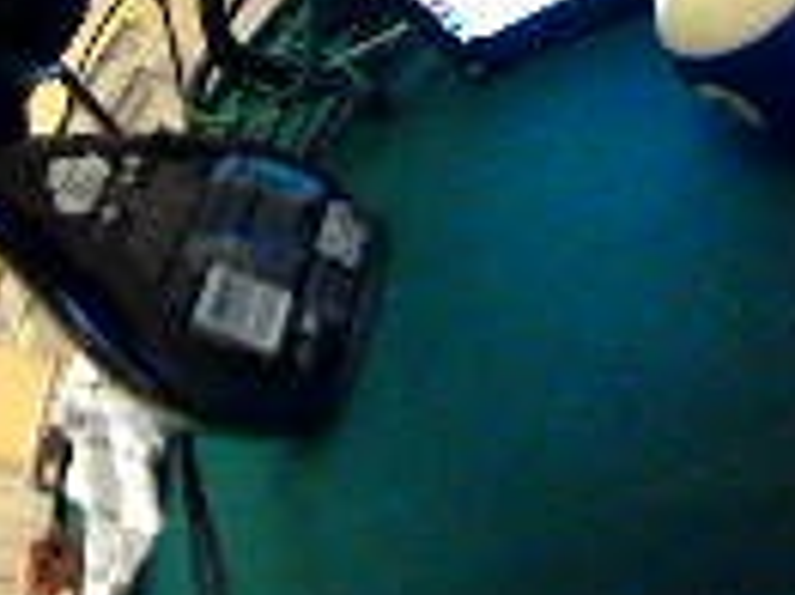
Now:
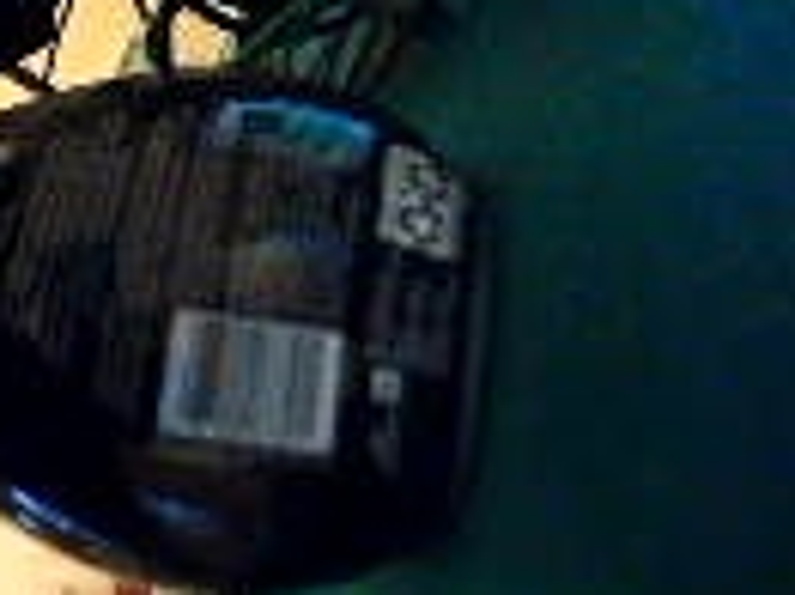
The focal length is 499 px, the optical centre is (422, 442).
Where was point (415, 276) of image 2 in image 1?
[333, 272]
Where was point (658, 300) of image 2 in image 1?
[451, 291]
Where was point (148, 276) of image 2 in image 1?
[200, 245]
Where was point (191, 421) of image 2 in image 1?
[210, 318]
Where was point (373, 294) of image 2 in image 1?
[309, 277]
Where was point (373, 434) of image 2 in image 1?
[298, 348]
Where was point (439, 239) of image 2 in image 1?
[350, 254]
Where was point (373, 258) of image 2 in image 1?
[311, 258]
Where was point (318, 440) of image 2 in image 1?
[270, 342]
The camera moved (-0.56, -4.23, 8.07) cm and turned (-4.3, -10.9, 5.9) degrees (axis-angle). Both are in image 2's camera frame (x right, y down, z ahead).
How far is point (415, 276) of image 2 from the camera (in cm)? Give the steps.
Same point in image 1: (333, 272)
Lens distortion: too large to triangulate
Depth ≈ 10.0 cm
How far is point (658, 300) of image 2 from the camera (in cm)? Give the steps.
Same point in image 1: (451, 291)
Lens distortion: too large to triangulate
Depth ≈ 7.7 cm
